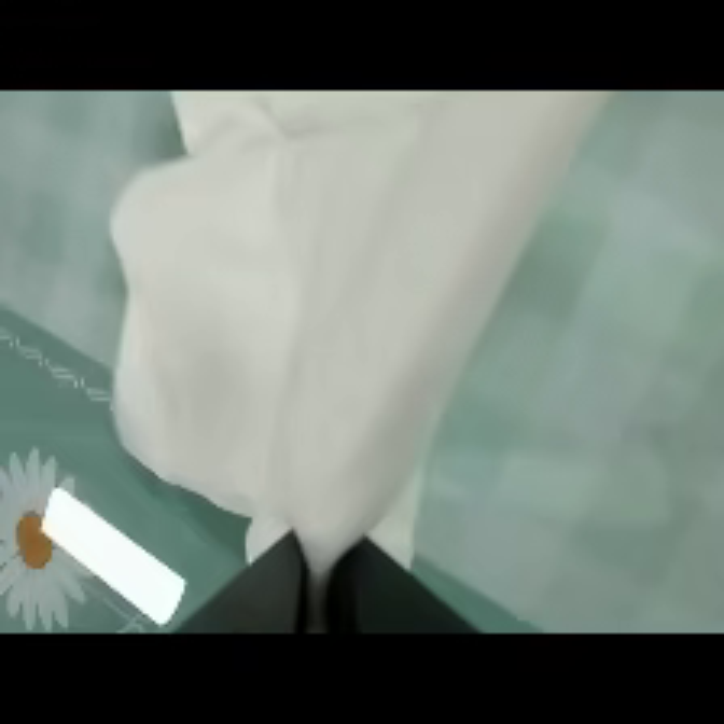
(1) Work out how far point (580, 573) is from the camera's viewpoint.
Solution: 32.4 cm
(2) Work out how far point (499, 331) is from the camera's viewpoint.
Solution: 33.3 cm
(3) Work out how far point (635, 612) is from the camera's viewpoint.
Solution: 31.7 cm
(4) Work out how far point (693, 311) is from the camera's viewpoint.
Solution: 28.9 cm
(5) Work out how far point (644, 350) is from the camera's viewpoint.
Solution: 30.0 cm
